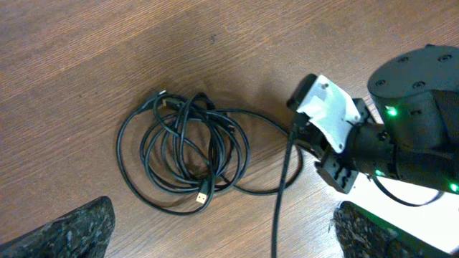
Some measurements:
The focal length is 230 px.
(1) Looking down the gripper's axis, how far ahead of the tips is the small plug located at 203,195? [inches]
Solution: 7 inches.
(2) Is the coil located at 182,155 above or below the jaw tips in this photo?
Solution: The coil located at 182,155 appears above the jaw tips in the photo.
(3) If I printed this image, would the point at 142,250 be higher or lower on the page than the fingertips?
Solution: In the image, the point at 142,250 appears lower than the fingertips.
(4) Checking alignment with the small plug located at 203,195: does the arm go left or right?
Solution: The small plug located at 203,195? left.
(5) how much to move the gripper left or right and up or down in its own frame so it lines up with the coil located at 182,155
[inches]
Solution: Move 3 inches left and 4 inches down.
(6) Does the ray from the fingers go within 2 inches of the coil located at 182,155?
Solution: no
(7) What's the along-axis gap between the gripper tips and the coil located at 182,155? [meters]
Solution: Roughly 0.21 meters.
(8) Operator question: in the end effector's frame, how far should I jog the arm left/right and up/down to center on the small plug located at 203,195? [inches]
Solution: Move 2 inches left and 6 inches down.
